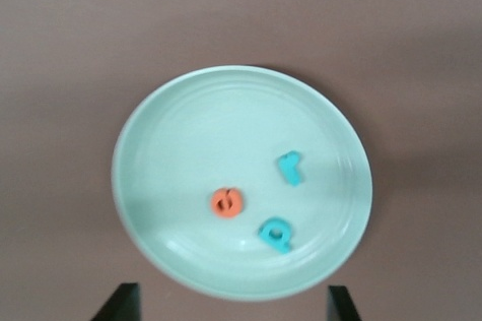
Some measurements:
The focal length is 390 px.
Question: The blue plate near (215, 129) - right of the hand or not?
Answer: Nope

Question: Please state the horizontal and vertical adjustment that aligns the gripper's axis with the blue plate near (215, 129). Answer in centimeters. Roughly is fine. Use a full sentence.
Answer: The alignment correction needed for the blue plate near (215, 129) in the tool frame is 2cm to the left and 6cm up.

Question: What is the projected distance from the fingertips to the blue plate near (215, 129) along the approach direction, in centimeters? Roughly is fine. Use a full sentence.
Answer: The fingertips would draw level with the blue plate near (215, 129) after a forward move of 15cm.

